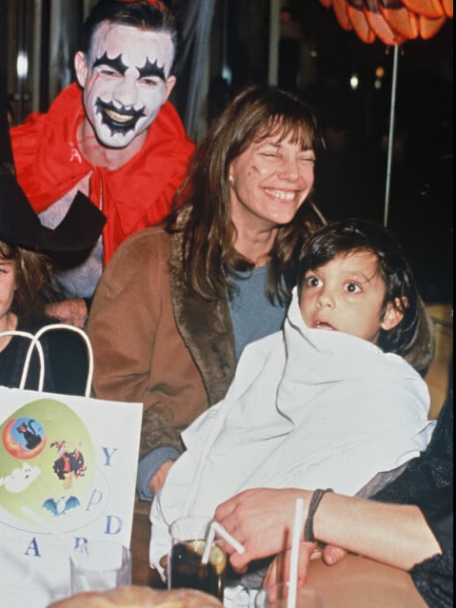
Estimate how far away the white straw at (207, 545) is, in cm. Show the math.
Opposite edges: (213, 521), (204, 564)
True size ≈ 6.7 cm
Size in the image = √((213 − 204)² + (564 − 521)²) = 44 px
Focal length ≈ 870 px
Depth = focal length × true size ÷ size in the image = 870 × 6.7 ÷ 44 = 132.5 cm
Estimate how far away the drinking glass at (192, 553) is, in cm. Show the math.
Opposite edges: (196, 516), (196, 590)
True size ≈ 11.3 cm
Size in the image = 590 − 516 = 74 px
Depth = focal length × true size ÷ size in the image = 870 × 11.3 ÷ 74 = 132.9 cm
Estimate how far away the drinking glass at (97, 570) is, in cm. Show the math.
Opposite edges: (70, 567), (131, 567)
True size ≈ 9.0 cm
Size in the image = 131 − 70 = 61 px
Depth = focal length × true size ÷ size in the image = 870 × 9.0 ÷ 61 = 128.4 cm
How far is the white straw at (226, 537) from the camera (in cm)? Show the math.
Opposite edges: (212, 523), (242, 553)
True size ≈ 6.4 cm
Size in the image = √((242 − 212)² + (553 − 523)²) = 42 px
Depth = focal length × true size ÷ size in the image = 870 × 6.4 ÷ 42 = 132.6 cm
